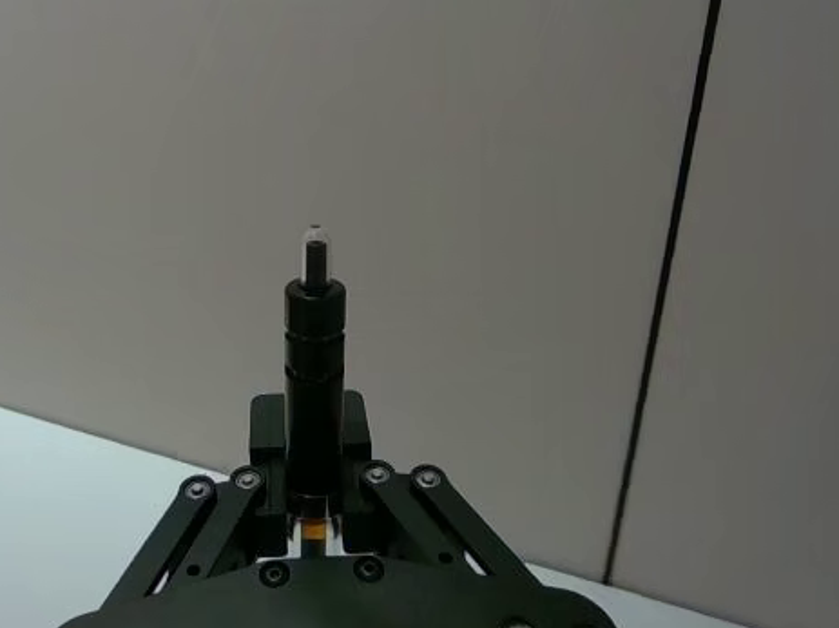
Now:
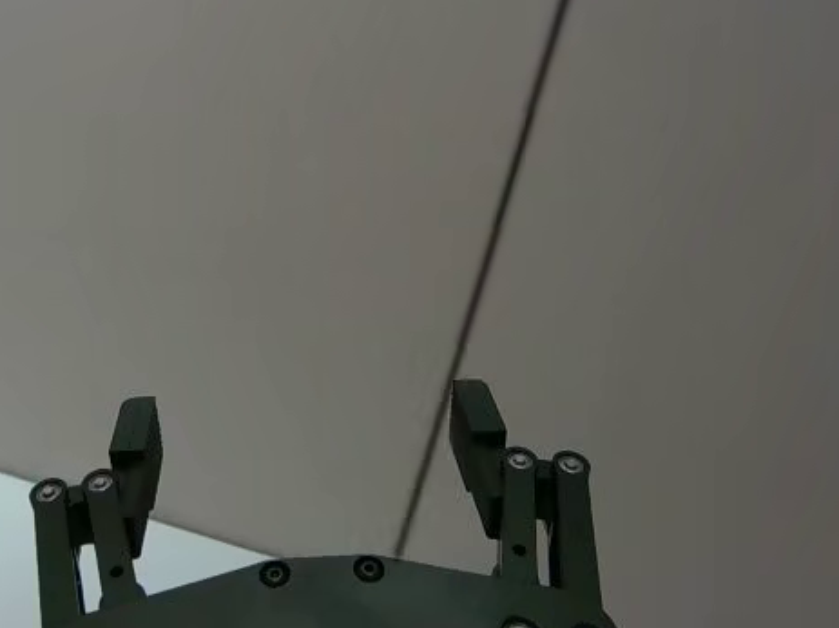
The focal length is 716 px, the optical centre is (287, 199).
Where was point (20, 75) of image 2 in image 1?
[178, 133]
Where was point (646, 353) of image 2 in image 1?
out of view
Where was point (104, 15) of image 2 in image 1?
[240, 68]
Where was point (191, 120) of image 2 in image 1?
[336, 152]
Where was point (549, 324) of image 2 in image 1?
[752, 316]
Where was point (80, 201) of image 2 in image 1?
[249, 239]
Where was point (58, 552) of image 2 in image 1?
on the gripper
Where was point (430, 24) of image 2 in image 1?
[561, 21]
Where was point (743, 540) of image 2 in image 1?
out of view
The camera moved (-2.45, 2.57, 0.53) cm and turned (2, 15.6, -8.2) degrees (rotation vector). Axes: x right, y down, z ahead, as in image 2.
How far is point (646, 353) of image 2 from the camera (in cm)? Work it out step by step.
Match in image 1: out of view, so can't triangulate
Depth ≈ 35.3 cm
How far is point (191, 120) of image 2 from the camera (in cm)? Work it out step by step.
Match in image 1: (336, 152)
Lens distortion: small
Without the rotation = (336, 152) rotated by (-2, -15.6, 8.2) degrees = (144, 170)
Shift in y = 170 - 120 = 50 px
Pixels from centre = 170 - 199 = -29 px
Depth = (focal length · move down - pixels from centre · move ahead) / shift = (716 · 2.57 - (-29) · 0.53) / 50 = (1840.12 - (-15.37)) / 50 = 1855.49 / 50 = 37.1 cm
